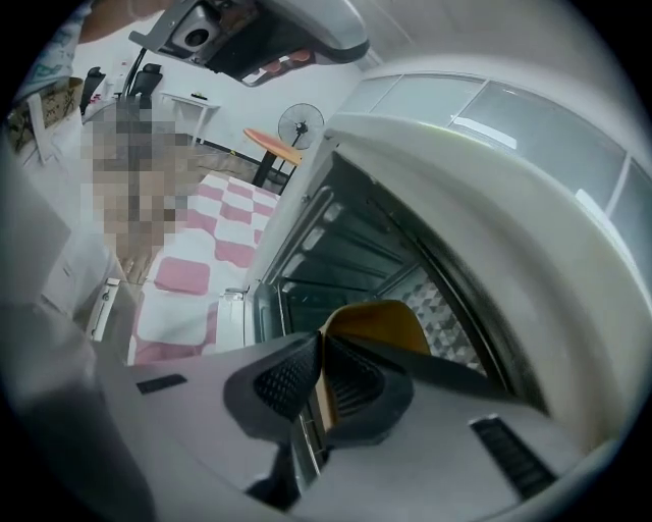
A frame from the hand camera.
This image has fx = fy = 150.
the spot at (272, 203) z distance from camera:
49 centimeters
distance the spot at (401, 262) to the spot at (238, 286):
28 centimeters
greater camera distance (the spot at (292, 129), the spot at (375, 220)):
the spot at (292, 129)
